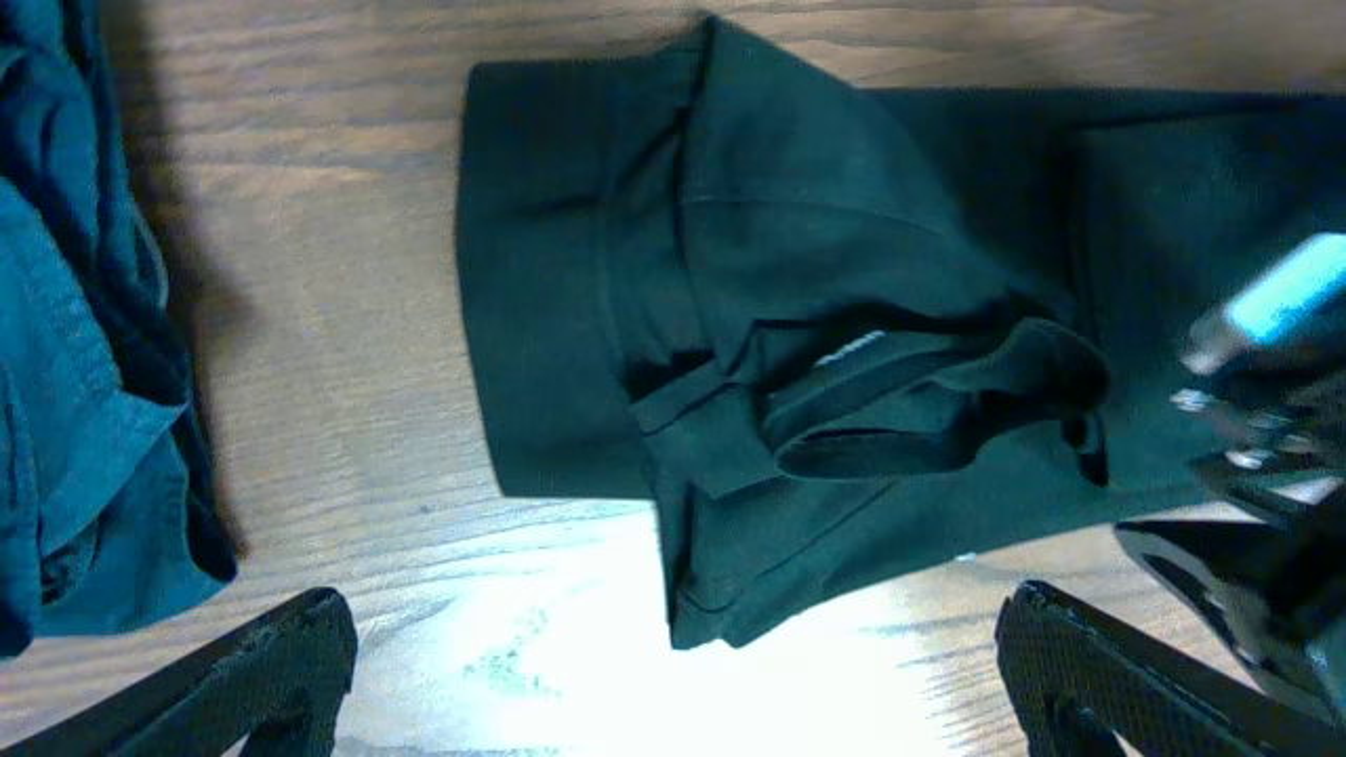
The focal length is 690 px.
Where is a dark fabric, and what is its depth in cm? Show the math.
Pixel: (833, 295)
Opposite edges: (464, 303), (1169, 393)
Span in the image = √((1169 − 464)² + (393 − 303)²) = 711 px
Real span ≈ 30.8 cm
Distance = focal length × real span ÷ span in the image = 690 × 30.8 ÷ 711 = 29.9 cm
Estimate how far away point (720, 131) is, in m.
0.275
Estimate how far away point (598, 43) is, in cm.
29.4
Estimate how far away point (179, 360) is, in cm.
24.7
